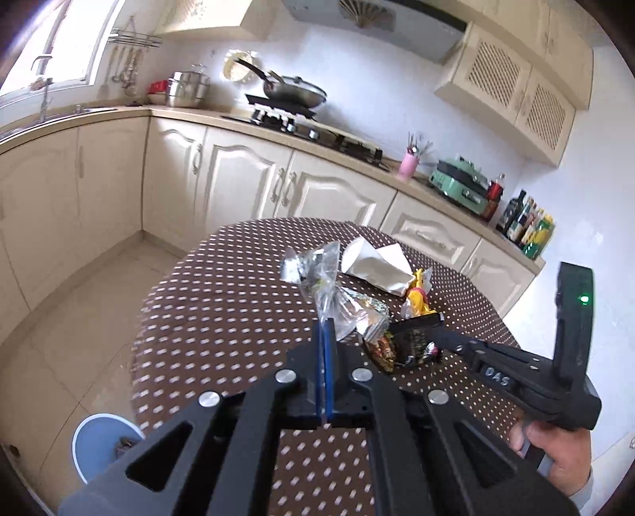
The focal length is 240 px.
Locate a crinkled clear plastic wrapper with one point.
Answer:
(322, 278)

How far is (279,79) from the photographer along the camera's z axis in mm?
830

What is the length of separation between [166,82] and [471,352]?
190.2cm

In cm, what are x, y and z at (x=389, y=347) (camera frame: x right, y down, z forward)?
(6.7, 8.0, 22.1)

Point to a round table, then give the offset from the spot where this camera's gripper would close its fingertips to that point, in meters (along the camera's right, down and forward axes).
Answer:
[222, 278], offset (-0.102, -0.021, 0.112)

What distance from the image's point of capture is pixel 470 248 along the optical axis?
0.86 meters

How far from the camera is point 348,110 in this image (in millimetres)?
1175

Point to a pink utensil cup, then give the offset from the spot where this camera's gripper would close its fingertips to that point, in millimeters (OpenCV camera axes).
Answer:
(409, 165), offset (461, -548, 997)

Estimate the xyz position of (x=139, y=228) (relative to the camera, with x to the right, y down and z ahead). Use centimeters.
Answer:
(-107.0, -21.6, 114.7)

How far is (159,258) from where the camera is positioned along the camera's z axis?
1171 mm

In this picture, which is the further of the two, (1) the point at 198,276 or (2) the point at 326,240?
(2) the point at 326,240

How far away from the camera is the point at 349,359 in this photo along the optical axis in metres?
0.09

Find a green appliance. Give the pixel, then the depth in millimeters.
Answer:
[462, 187], 866 millimeters

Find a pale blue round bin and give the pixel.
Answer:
(103, 445)

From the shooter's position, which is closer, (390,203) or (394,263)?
(394,263)

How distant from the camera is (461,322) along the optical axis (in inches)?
12.79

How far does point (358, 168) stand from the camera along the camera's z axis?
0.82 m

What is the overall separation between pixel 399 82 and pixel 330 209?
912mm

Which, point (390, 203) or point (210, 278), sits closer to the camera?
point (210, 278)

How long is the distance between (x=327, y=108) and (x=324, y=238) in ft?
3.82

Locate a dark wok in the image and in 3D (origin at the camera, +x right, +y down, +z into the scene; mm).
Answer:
(296, 93), at (-107, -774, 907)

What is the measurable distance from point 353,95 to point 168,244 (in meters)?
1.34

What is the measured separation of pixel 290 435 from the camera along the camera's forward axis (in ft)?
0.45
